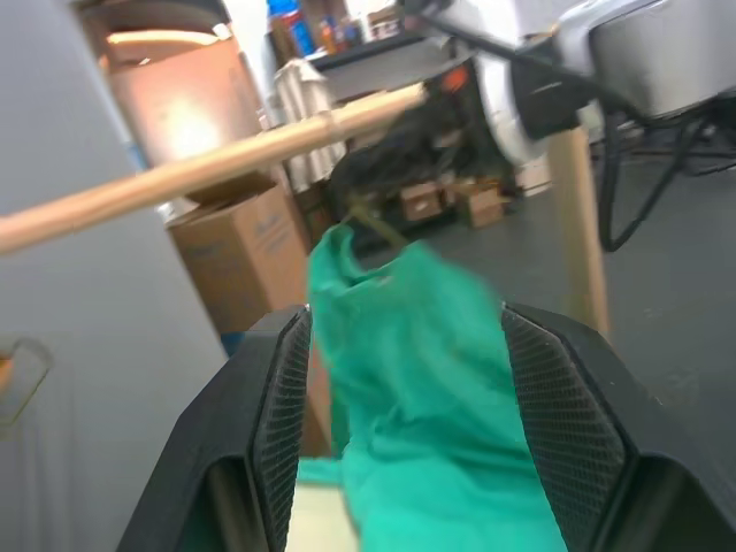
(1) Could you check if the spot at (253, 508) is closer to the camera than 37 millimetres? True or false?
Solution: false
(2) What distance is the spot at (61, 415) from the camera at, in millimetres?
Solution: Estimated at 525 millimetres.
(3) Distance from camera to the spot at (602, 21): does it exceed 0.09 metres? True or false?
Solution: true
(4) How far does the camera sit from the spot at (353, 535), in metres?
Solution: Depth: 0.354 metres.
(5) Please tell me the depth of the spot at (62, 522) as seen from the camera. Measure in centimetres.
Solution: I'd say 54.5 centimetres.
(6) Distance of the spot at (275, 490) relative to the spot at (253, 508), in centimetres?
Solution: I get 0.6 centimetres.
